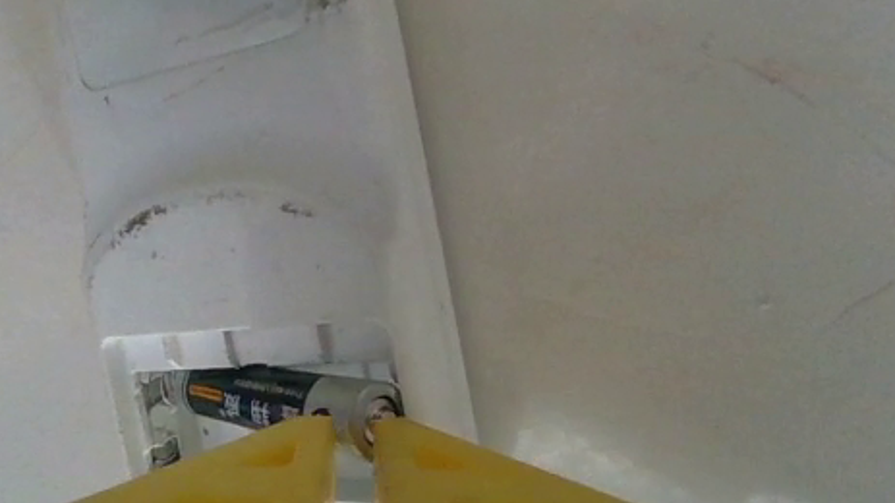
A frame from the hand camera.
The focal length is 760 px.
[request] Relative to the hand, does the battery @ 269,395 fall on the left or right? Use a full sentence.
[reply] With the gripper as reference, the battery @ 269,395 sits to the left.
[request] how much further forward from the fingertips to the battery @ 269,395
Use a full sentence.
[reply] The approach-axis offset between the TCP and the battery @ 269,395 is 0.014 meters.
